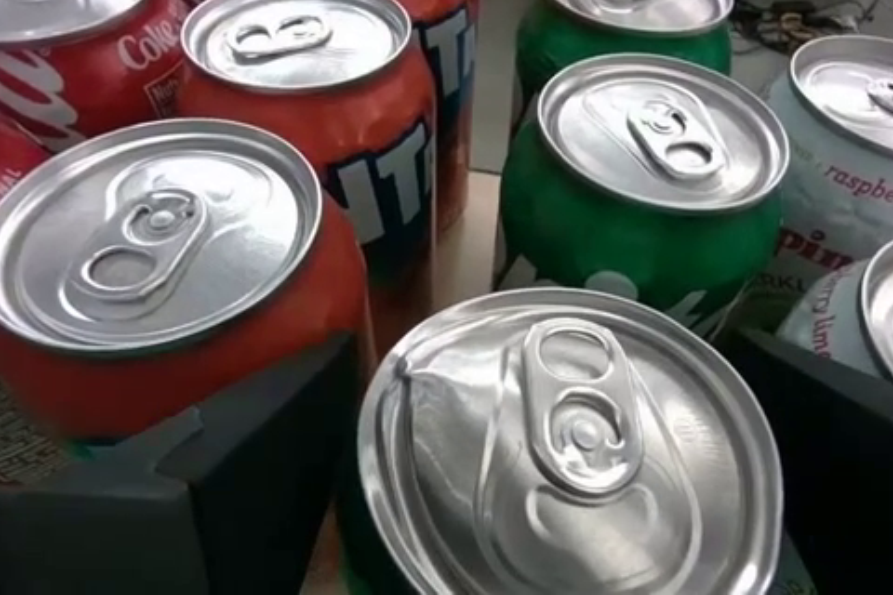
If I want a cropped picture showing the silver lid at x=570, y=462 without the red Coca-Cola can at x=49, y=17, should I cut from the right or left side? left
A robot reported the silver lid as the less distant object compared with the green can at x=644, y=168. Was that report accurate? yes
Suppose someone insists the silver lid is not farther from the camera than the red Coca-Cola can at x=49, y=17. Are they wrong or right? right
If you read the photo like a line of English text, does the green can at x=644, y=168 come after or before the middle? after
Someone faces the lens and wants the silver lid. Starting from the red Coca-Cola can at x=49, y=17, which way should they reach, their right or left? left
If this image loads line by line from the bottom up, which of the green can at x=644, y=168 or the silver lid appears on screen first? the silver lid
